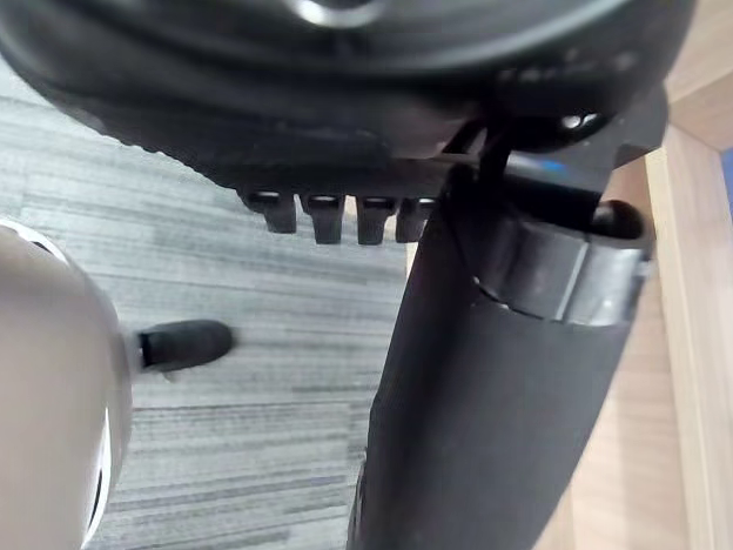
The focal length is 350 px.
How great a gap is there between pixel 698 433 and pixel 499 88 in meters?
0.367

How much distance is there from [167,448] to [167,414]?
0.047m

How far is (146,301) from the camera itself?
533mm

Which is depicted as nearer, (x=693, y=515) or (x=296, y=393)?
(x=693, y=515)

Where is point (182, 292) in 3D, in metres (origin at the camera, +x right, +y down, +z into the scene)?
(-0.282, 0.027, 0.554)

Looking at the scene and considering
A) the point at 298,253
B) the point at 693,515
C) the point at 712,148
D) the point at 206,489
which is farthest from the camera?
the point at 298,253

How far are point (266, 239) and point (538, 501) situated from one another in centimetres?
61.5

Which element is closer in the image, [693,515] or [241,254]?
[693,515]

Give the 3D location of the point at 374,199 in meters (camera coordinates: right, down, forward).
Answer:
(0.002, -0.023, 0.110)

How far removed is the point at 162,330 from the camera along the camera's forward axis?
0.512 metres

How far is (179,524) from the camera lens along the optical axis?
1.609ft

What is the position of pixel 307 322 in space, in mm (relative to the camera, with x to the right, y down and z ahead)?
(-105, 84, 619)

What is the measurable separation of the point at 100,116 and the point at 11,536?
0.590ft

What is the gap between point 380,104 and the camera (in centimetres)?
4.3

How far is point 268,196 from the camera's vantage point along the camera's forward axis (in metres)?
0.112

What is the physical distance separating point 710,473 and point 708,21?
341 millimetres

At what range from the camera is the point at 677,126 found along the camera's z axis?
33.3cm

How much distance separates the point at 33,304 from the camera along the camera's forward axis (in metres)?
0.169

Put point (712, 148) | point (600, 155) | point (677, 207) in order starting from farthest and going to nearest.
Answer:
point (712, 148) > point (677, 207) > point (600, 155)

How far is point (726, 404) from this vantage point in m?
0.283

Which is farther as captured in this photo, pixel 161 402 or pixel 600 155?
pixel 161 402

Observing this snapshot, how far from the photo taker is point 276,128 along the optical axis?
0.048 metres

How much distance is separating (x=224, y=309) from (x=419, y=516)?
22.45 inches
